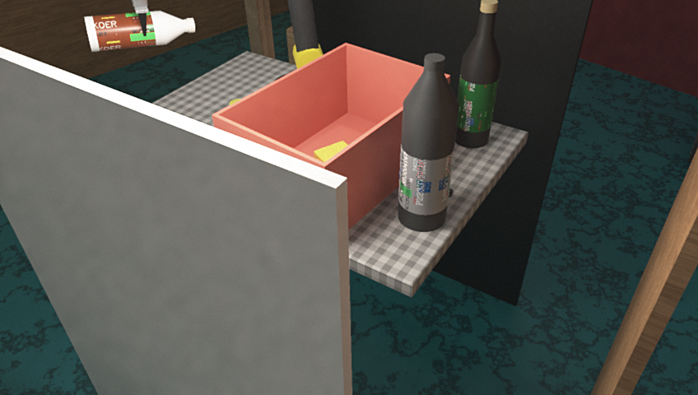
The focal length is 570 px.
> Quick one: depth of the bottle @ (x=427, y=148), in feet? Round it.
3 feet
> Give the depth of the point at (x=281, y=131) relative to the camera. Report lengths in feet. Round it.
4 feet
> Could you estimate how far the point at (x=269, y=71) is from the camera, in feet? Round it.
5 feet
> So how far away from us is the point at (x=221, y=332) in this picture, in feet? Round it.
3 feet
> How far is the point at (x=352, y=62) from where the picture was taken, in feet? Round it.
4 feet
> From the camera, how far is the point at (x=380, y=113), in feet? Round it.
4 feet
